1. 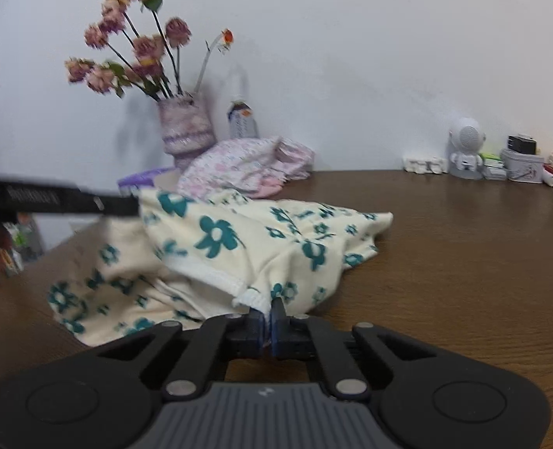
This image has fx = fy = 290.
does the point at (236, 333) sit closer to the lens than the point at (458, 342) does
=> Yes.
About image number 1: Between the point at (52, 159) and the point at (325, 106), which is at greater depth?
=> The point at (52, 159) is further.
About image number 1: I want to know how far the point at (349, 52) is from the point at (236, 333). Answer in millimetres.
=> Straight line: 681 millimetres.
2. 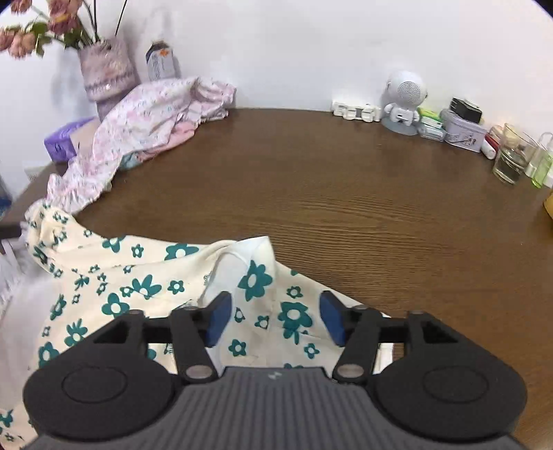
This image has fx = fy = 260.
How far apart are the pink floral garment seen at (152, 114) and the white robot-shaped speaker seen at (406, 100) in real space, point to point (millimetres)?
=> Best guess: 493 millimetres.
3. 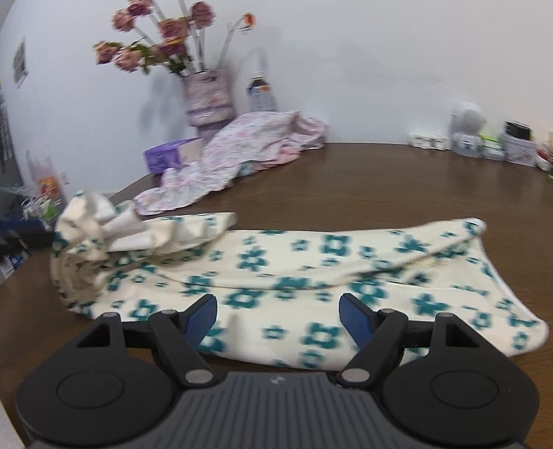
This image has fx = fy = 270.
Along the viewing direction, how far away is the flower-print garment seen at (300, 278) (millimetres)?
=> Its depth is about 207 millimetres.
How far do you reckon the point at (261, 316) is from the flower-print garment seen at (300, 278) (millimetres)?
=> Roughly 43 millimetres.
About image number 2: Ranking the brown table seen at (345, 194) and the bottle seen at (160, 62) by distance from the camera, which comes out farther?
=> Probably the bottle.
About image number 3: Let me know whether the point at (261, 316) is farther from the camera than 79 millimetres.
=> Yes.
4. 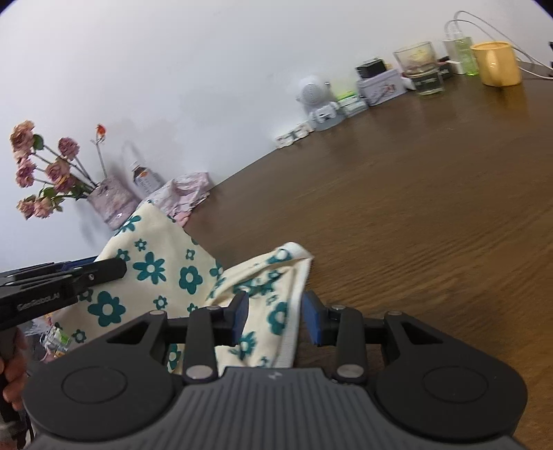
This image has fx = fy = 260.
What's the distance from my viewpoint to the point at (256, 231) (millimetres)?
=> Roughly 372 millimetres.
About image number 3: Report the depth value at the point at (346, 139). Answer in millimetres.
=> The depth is 675 millimetres.
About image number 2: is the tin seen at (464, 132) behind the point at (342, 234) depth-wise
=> Yes.
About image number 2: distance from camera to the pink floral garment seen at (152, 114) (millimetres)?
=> That's 406 millimetres.
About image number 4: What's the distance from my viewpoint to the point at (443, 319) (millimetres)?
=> About 136 millimetres from the camera.
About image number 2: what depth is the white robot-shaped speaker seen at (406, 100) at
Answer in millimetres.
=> Estimated at 420 millimetres.
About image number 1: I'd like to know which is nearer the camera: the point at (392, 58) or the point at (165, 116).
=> That would be the point at (392, 58).
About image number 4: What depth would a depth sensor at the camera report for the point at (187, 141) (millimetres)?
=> 678 millimetres.
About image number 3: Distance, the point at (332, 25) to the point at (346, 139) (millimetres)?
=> About 316 millimetres, straight-line.
